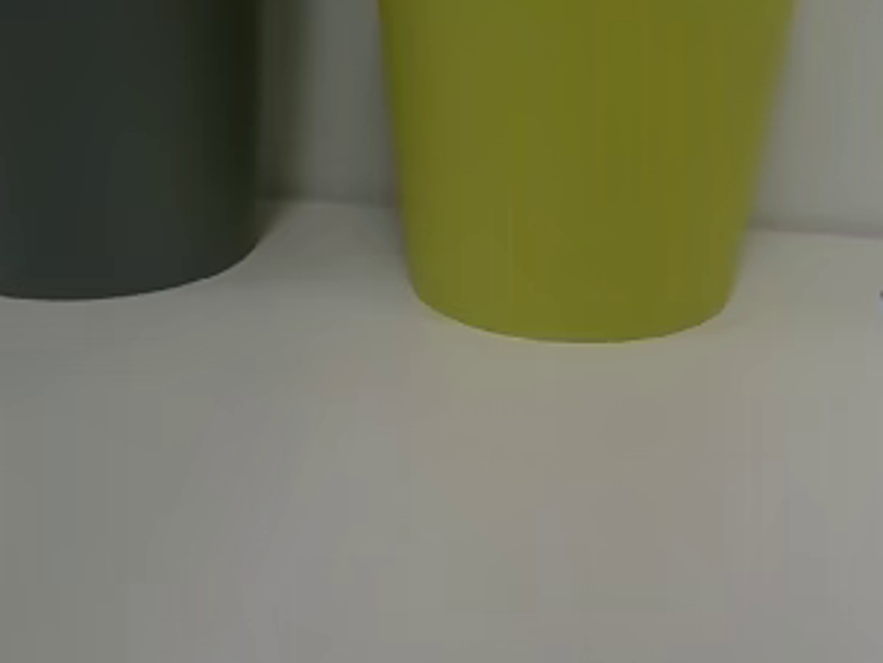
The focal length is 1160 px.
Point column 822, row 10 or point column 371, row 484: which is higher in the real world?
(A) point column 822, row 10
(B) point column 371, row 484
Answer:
A
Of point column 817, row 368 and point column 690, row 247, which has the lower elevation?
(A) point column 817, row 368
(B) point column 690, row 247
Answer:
A
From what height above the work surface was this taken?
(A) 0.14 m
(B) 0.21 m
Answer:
B
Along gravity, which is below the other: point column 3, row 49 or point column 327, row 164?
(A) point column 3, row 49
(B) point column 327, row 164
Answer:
B
